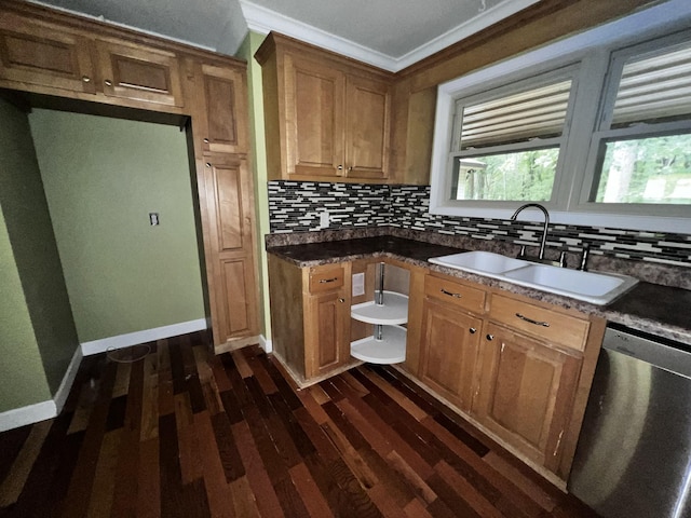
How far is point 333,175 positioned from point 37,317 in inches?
77.7

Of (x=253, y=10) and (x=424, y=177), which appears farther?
(x=424, y=177)

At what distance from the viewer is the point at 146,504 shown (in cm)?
116

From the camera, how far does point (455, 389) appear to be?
1599mm

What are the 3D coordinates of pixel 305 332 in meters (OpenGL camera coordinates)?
(-0.27, -0.48, -1.76)

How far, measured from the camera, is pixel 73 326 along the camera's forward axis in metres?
2.10

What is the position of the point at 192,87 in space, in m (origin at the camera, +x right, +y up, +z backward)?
(-1.00, 1.12, -1.77)

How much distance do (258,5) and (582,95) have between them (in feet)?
6.37

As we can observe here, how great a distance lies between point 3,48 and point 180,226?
4.25 feet

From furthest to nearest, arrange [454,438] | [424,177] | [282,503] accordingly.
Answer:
[424,177]
[454,438]
[282,503]

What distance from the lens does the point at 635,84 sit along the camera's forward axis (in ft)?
4.41

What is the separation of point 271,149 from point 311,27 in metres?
0.85

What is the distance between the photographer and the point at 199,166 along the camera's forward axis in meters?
1.88

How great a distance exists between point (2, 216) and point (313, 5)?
6.62ft

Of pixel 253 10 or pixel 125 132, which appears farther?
pixel 125 132

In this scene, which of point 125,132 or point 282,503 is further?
point 125,132

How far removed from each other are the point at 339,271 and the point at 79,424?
175cm

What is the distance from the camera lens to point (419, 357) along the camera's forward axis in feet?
5.89

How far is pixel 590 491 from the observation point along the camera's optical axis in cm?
111

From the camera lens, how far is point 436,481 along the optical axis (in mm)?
1264

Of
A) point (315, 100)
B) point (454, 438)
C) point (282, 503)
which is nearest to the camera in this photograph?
point (282, 503)

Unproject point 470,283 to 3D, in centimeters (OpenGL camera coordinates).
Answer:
(66, -13, -143)

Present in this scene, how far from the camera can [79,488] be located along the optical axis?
122 cm
